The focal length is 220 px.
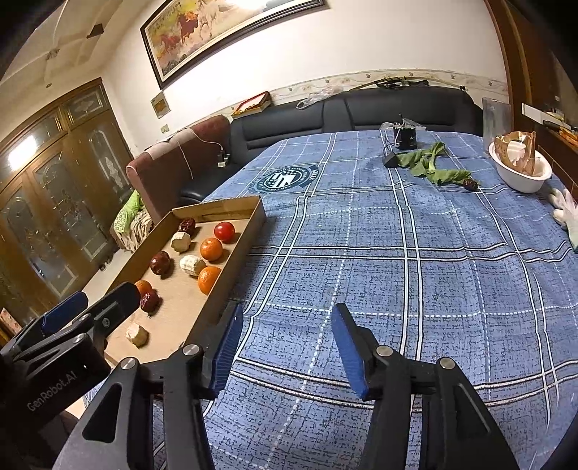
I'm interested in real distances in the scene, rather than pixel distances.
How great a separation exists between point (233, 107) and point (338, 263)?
1955 millimetres

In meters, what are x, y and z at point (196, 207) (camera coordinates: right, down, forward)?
(-0.163, -0.078, 0.382)

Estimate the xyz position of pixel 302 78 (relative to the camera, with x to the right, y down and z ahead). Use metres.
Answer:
(0.122, -1.239, 1.260)

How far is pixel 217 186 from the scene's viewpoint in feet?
4.778

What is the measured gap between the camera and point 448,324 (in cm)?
14.7

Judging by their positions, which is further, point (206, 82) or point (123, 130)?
point (123, 130)

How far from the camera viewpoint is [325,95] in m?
1.142

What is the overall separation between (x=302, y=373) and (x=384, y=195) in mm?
273

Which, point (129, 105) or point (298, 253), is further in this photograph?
point (129, 105)

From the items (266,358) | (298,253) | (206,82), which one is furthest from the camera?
(206,82)

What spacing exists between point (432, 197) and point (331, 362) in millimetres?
263

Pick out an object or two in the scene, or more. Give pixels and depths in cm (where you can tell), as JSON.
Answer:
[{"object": "sofa", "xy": [397, 108], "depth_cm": 96.0}, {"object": "bowl", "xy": [520, 176]}]

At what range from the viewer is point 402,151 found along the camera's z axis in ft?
1.410

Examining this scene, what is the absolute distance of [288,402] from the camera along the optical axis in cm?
14.4

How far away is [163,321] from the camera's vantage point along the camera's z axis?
235mm

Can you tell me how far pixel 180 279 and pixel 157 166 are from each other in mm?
1378

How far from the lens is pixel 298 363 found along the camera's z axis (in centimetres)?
16.9

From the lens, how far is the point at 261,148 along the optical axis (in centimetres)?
149.8
